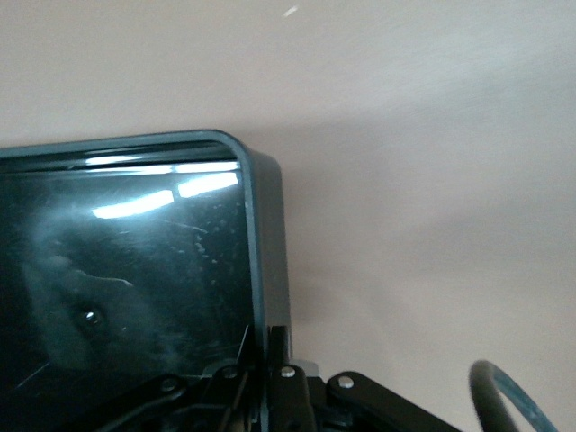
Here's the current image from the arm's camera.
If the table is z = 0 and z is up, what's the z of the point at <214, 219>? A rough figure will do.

2 inches.

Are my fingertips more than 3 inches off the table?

Yep.

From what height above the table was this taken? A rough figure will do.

10 inches.

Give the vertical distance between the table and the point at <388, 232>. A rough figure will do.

0 inches.

